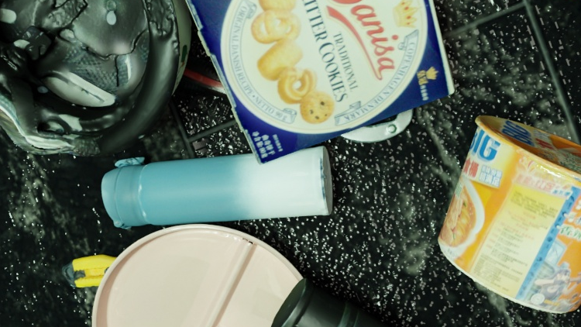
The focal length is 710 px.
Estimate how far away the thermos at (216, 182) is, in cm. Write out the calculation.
Edges: (101, 196), (332, 180)
Real size parallel to the image plane ≈ 22.0 cm
Apparent size = √((332 − 101)² + (196 − 180)²) = 232 px
Depth = focal length × real size ÷ apparent size = 710 × 22.0 ÷ 232 = 67.3 cm
